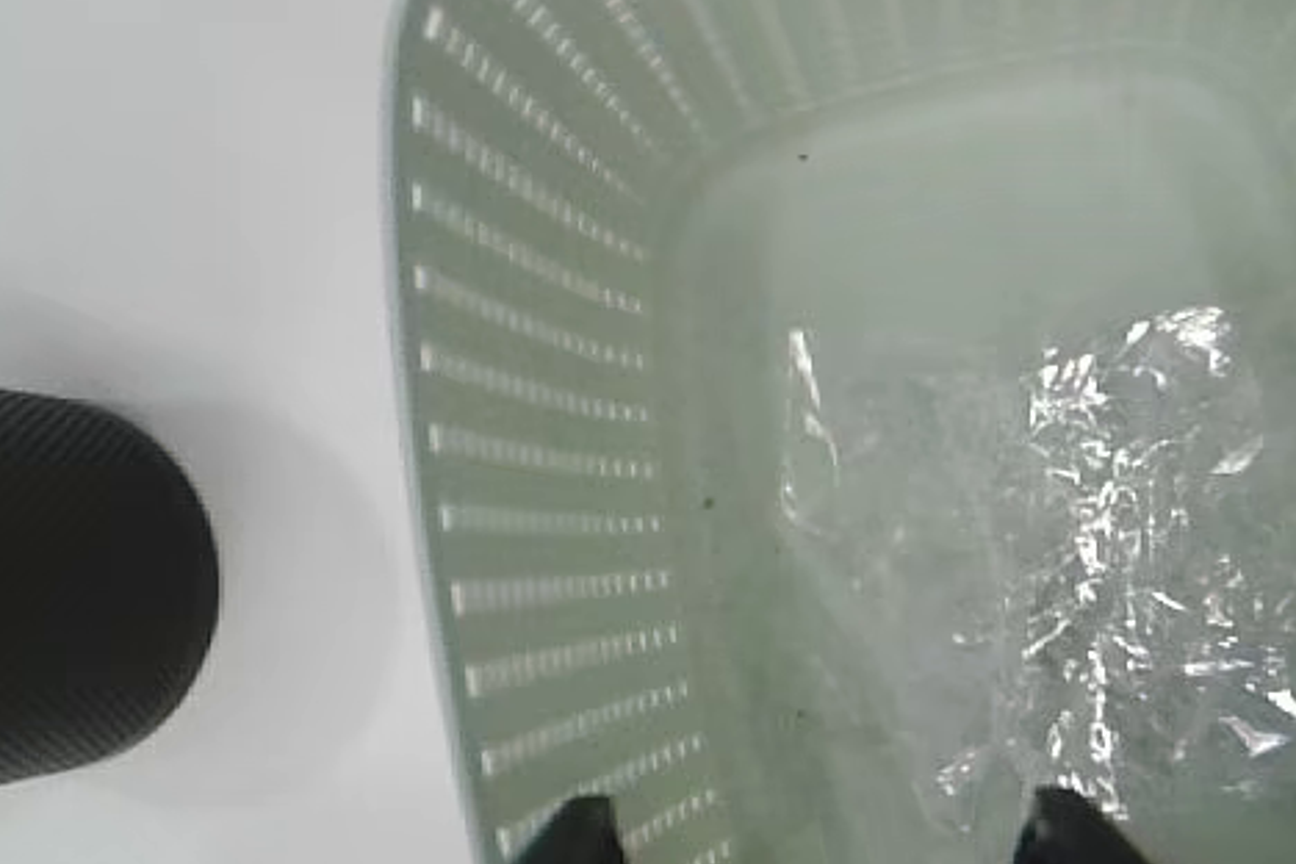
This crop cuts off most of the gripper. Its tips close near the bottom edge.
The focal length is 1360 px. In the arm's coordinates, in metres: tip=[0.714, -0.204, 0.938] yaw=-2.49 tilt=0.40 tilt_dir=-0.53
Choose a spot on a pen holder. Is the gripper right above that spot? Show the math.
Pen holder: at (45, 585)
Going straight down, the gripper lands at: (913, 635)
Gap right in the image ≈ -0.143 m
Gap up in the image ≈ 0.012 m
Image right, in the arm's axes = (cos(yaw), sin(yaw)) = (cos(-2.49), sin(-2.49)) = (-0.795, -0.606)
Image up, in the arm's axes = (-sin(yaw), cos(yaw)) = (0.606, -0.795)
Move = gap right × image right + gap up × image up = -0.143 × (-0.795, -0.606) + 0.012 × (0.606, -0.795) = (0.121, 0.077) m
New position = tip + move = (0.714, -0.204) + (0.121, 0.077) = (0.835, -0.127) m
Length of the move = √(0.121² + 0.077²) = 0.143 m
Lined up (within 0.02 m)? 0.143 ≥ 0.02, so no
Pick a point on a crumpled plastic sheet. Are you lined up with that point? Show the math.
Crumpled plastic sheet: at (1153, 585)
Going straight down, the gripper lands at: (913, 635)
Gap right in the image ≈ 0.044 m
Gap up in the image ≈ 0.009 m
Image right, in the arm's axes = (cos(yaw), sin(yaw)) = (cos(-2.49), sin(-2.49)) = (-0.795, -0.606)
Image up, in the arm's axes = (-sin(yaw), cos(yaw)) = (0.606, -0.795)
Move = gap right × image right + gap up × image up = 0.044 × (-0.795, -0.606) + 0.009 × (0.606, -0.795) = (-0.030, -0.034) m
New position = tip + move = (0.714, -0.204) + (-0.030, -0.034) = (0.684, -0.238) m
Length of the move = √((-0.030)² + (-0.034)²) = 0.045 m
Lined up (within 0.02 m)? 0.045 ≥ 0.02, so no
